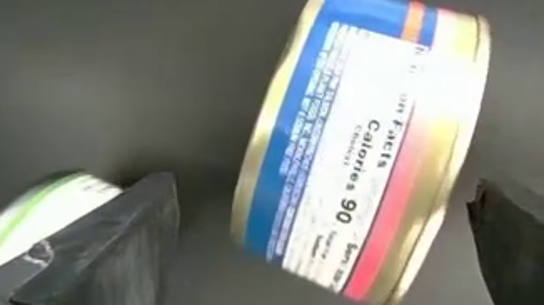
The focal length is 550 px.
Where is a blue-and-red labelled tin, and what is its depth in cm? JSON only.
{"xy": [369, 114], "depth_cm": 11.7}
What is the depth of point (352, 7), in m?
0.127
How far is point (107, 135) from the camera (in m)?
0.205
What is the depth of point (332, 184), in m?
0.117
